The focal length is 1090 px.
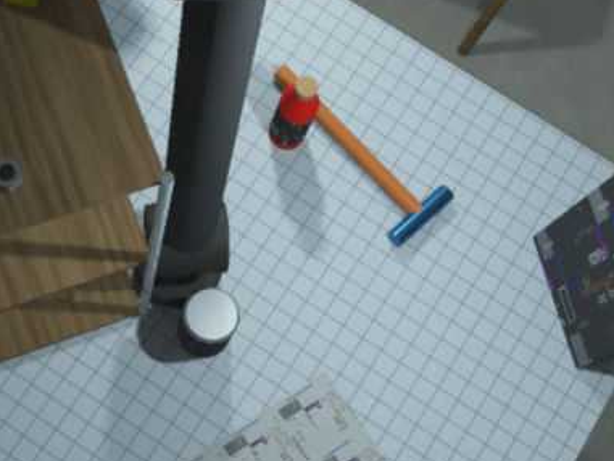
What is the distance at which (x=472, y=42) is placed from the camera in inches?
102.97

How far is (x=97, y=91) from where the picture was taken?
996 millimetres

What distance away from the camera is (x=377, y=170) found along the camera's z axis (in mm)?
1593

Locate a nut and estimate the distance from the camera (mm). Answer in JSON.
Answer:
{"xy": [7, 184], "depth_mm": 940}

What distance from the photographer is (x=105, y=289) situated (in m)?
1.48

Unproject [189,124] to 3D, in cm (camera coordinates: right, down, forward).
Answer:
(-11.6, -10.5, 108.3)

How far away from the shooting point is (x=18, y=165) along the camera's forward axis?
3.108 feet

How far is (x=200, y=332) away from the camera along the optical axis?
1.39m

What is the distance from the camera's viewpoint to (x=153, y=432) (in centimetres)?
144.7

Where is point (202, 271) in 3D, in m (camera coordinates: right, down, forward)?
(-0.132, 0.052, 1.379)

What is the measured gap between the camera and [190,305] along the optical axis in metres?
1.40

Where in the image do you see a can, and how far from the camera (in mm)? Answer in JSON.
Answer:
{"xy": [208, 321], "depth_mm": 1394}
